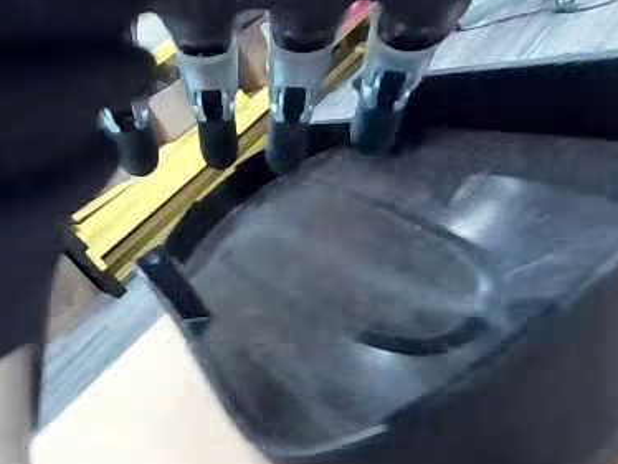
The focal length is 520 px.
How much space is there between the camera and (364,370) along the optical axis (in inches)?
7.07

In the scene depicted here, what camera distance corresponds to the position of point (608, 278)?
11.6 centimetres

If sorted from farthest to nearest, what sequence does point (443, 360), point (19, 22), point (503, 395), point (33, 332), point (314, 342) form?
point (314, 342) → point (443, 360) → point (503, 395) → point (33, 332) → point (19, 22)

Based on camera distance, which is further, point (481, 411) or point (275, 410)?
point (275, 410)

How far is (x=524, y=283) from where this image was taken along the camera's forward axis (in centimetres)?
17.8

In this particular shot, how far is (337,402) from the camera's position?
172mm

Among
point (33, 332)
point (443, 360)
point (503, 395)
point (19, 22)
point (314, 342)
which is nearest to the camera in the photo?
point (19, 22)

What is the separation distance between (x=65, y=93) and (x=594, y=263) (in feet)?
0.532

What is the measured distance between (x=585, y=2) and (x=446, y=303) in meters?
1.684

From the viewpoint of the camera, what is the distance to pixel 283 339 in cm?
21.1

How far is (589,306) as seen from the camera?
4.62 inches

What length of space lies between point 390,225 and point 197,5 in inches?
6.50

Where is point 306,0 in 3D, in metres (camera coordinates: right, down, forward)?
(-0.001, -0.042, 0.096)

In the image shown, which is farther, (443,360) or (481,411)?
(443,360)

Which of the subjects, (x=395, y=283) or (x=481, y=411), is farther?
(x=395, y=283)

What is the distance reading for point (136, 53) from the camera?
69mm

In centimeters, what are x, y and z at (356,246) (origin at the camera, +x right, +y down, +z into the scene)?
(2.0, 0.7, 24.2)

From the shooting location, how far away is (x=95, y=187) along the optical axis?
0.072 meters

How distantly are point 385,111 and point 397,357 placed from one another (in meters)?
0.079

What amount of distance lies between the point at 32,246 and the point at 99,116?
2.0cm

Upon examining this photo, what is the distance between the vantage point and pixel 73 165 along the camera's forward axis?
0.218 ft

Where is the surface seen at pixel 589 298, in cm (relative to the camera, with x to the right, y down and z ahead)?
(5.5, 1.3, 11.6)
